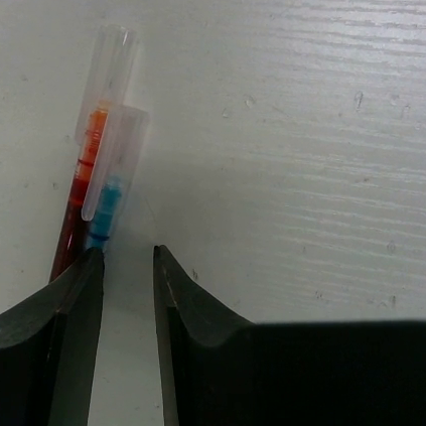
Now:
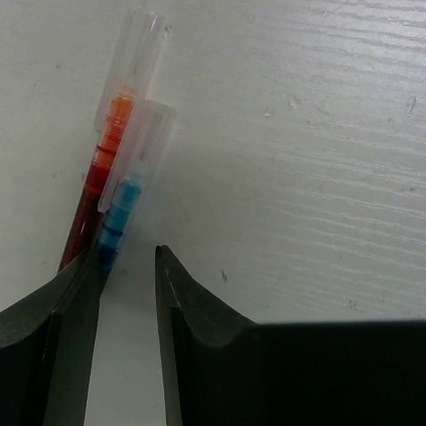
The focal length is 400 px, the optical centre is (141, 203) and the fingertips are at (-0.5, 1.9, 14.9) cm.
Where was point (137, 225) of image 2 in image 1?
[120, 229]
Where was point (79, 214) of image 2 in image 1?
[65, 227]
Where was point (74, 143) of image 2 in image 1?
[51, 155]
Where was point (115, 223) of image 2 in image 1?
[98, 228]
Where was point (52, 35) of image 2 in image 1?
[20, 50]
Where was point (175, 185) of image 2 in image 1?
[151, 188]
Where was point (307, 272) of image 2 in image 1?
[273, 266]
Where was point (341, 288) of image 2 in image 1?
[307, 279]
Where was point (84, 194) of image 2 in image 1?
[68, 208]
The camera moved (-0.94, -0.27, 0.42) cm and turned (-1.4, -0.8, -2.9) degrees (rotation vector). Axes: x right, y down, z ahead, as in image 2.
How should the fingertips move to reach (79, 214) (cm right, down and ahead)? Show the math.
In image 1: (65, 227)
Lens distortion: small
Corrected for the turn = (65, 227) rotated by (1.4, 0.8, 2.9) degrees = (70, 213)
Disparity in x = 70 − 79 = -9 px, too small to triangulate
Depth by eye ≈ 15.3 cm
Right of the camera = (x − centre x) × depth / focal length = (79 − 141) × 15.3 / 400 = -2.4 cm
Down from the camera = (y − centre y) × depth / focal length = (214 − 203) × 15.3 / 400 = 0.4 cm
From the fingertips = (right, down, depth) − fingertips = (-2.4, 0.4, 15.3) − (-0.5, 1.9, 14.9) = (-1.9, -1.5, 0.4) cm
Is that point where the fingertips would close? maybe
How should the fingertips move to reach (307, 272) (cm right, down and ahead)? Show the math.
In image 1: (273, 266)
Lens distortion: small
Corrected for the turn = (273, 266) rotated by (1.4, 0.8, 2.9) degrees = (276, 263)
Disparity in x = 276 − 307 = -31 px
Pixels from centre = 276 − 141 = 135 px
Depth = (focal length × move right − pixels from centre × move ahead) / disparity = (400 × (-0.94) − 135 × 0.42) / (-31) = (-376 − 56.7) / (-31) = -432.7 / (-31) = 14.0 cm
Right of the camera = (x − centre x) × depth / focal length = (307 − 141) × 14.0 / 400 = 5.8 cm
Down from the camera = (y − centre y) × depth / focal length = (272 − 203) × 14.0 / 400 = 2.4 cm
From the fingertips = (right, down, depth) − fingertips = (5.8, 2.4, 14.0) − (-0.5, 1.9, 14.9) = (6.3, 0.5, -0.9) cm
Is that point where the fingertips would close? no
